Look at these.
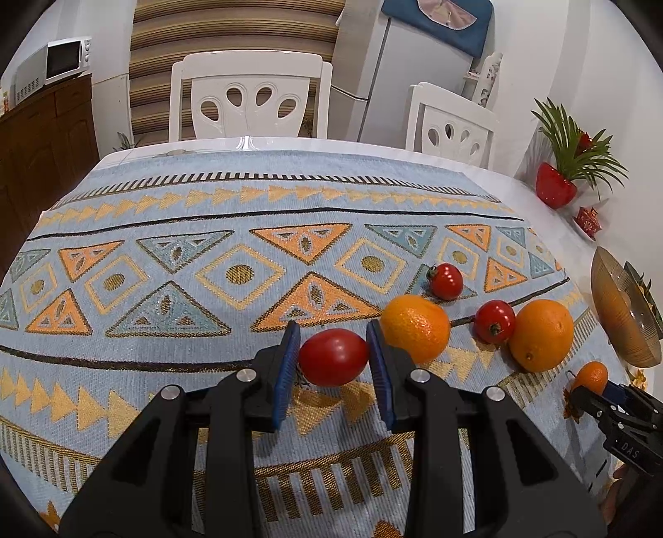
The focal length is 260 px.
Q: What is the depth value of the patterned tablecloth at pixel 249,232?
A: 0.197m
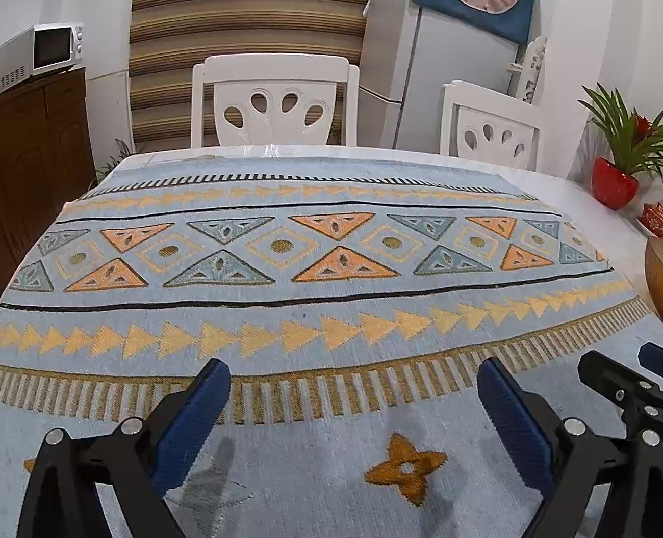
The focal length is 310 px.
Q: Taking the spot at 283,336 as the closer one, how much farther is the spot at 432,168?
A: 0.308m
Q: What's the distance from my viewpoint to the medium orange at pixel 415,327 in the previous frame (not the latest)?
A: 0.131m
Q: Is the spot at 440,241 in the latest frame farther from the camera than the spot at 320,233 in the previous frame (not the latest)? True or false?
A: True
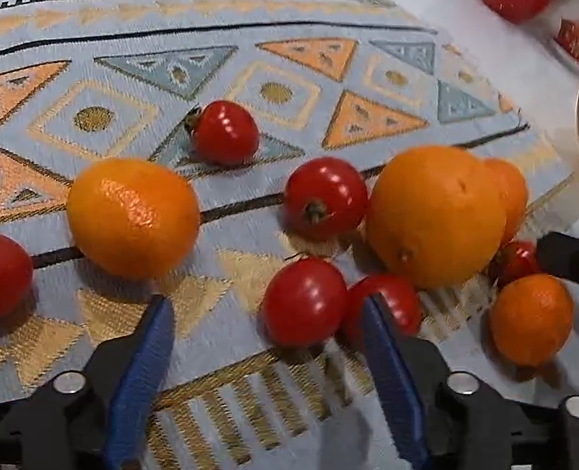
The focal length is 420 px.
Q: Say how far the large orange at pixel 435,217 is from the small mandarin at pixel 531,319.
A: 0.064m
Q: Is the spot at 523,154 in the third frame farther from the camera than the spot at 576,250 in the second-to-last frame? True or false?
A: False
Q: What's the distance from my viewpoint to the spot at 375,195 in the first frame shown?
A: 0.272m
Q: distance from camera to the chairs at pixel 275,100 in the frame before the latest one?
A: 0.605m
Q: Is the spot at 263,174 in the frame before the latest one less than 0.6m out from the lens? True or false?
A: True
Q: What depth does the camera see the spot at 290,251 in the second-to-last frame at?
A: 0.263m
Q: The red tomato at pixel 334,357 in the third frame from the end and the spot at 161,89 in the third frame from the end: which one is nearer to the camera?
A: The red tomato at pixel 334,357 in the third frame from the end
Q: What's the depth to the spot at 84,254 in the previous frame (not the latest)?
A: 0.229m
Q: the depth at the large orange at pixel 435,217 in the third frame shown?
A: 0.141m
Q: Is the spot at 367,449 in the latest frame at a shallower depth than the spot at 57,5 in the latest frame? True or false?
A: True
